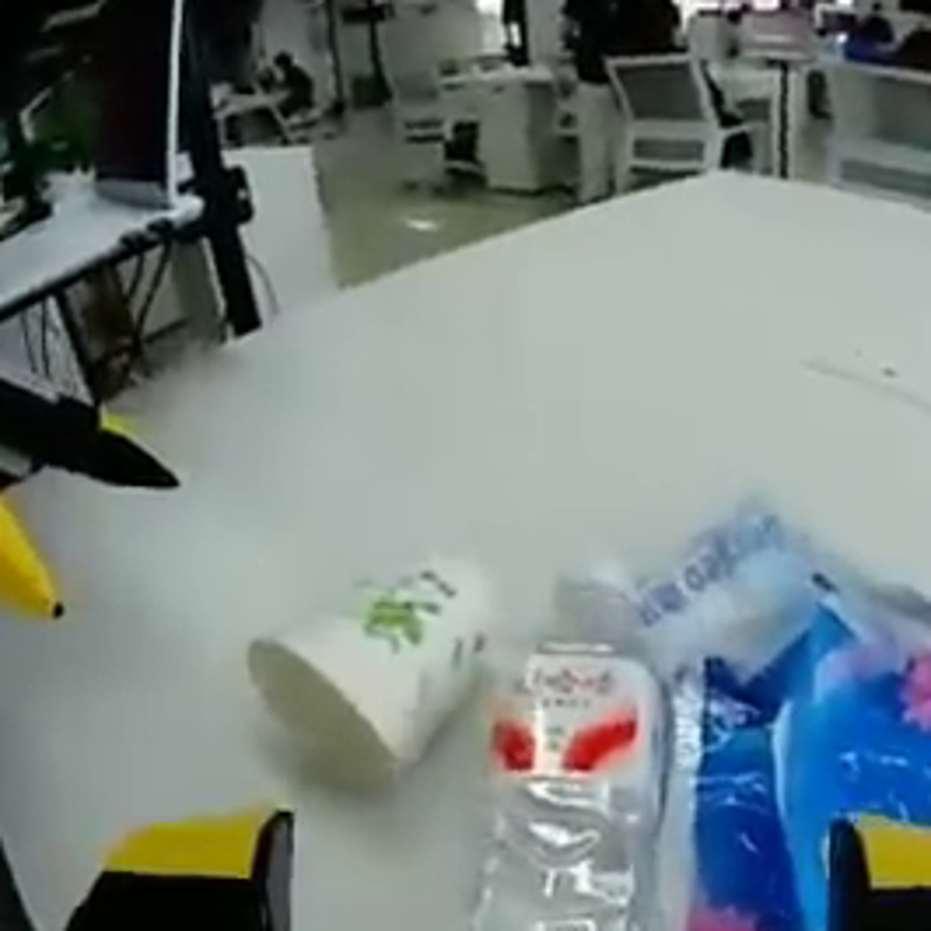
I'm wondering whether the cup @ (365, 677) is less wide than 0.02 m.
no
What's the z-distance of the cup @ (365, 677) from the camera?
about 0.230 m
